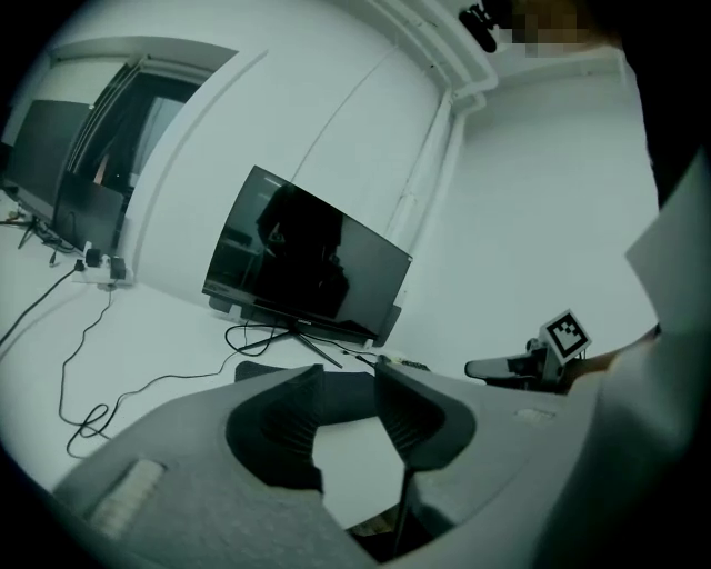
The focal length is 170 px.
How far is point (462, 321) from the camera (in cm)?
82.9
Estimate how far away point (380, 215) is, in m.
0.81
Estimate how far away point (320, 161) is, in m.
0.62
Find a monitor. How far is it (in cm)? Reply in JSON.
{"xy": [292, 258], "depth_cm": 45.6}
